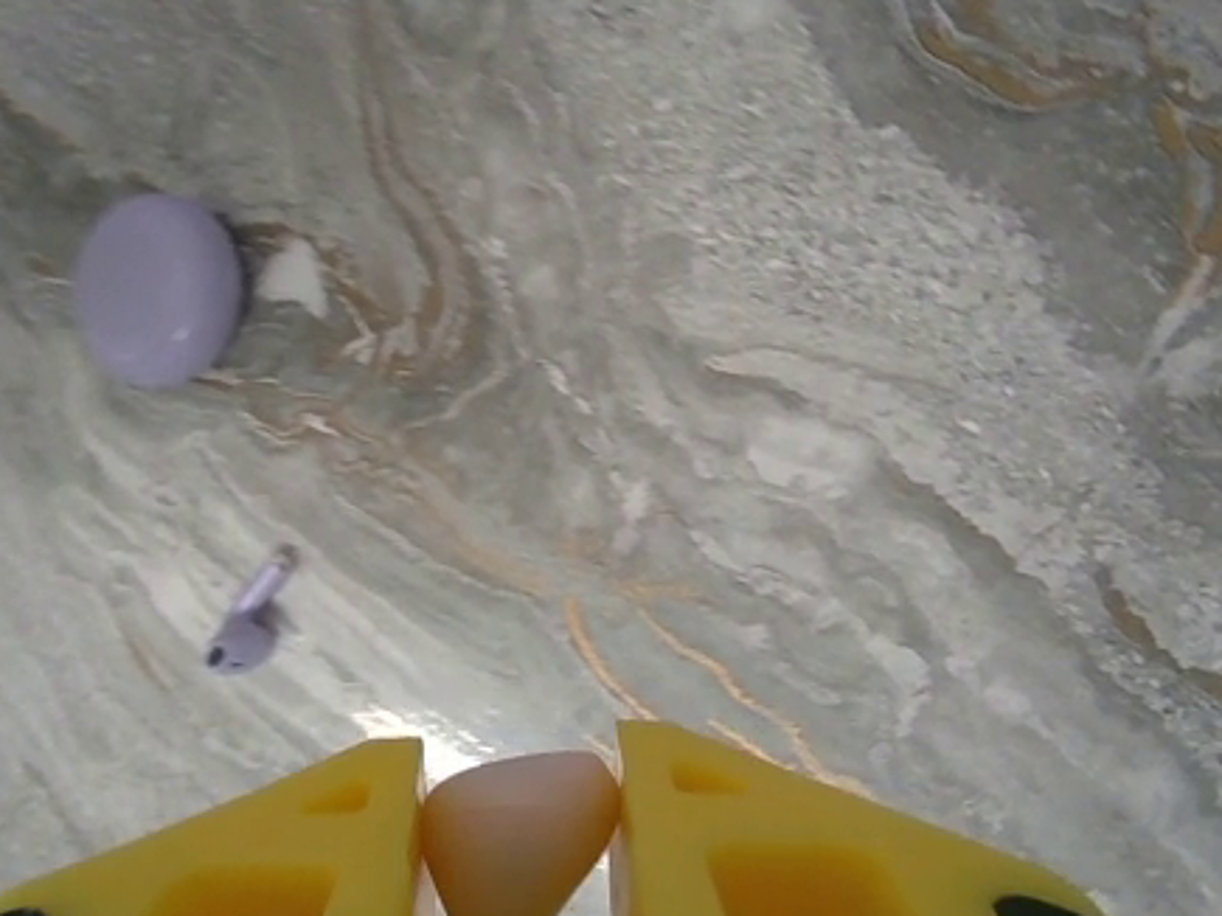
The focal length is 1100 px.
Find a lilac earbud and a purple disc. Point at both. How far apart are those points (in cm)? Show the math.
Lilac earbud: at (251, 616), depth ≈ 27.7 cm
Purple disc: at (158, 288), depth ≈ 27.2 cm
Gap across the image ≈ 8.5 cm
Depth gap = 27.7 − 27.2 = 0.5 cm
Straight-line distance = √(gap across the image² + depth gap²) = √(8.5² + 0.5²) = 8.5 cm
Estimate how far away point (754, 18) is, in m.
0.224
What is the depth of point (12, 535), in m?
0.322
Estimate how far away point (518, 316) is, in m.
0.247
